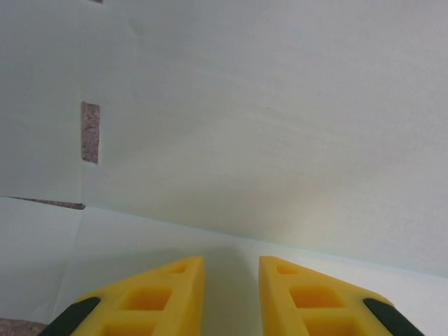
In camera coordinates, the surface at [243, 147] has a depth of eighty-seven millimetres.
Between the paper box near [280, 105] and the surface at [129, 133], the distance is forty-six millimetres.
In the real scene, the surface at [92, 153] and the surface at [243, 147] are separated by forty-seven millimetres, point to point.
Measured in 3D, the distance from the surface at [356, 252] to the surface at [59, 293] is one hundred twelve millimetres.
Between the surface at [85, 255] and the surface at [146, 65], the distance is sixty-six millimetres.
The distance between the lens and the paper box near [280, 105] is eighty-one millimetres.
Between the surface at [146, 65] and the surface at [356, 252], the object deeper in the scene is the surface at [356, 252].
